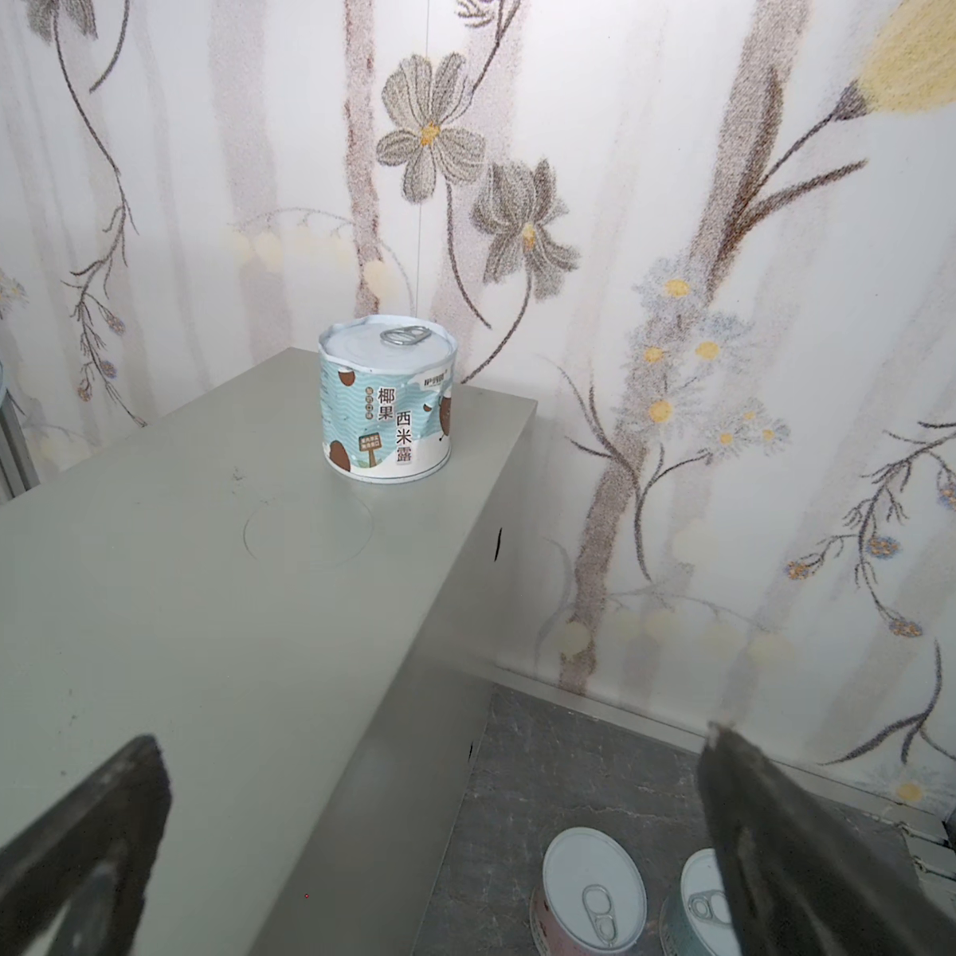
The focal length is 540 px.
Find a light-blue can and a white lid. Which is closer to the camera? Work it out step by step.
Light-blue can: pixel (388, 356), depth ≈ 27.8 cm
White lid: pixel (589, 861), depth ≈ 41.3 cm
Depths: 27.8 < 41.3
Closer: light-blue can
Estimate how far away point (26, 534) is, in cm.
24.3
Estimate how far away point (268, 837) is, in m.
0.147
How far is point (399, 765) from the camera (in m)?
0.228
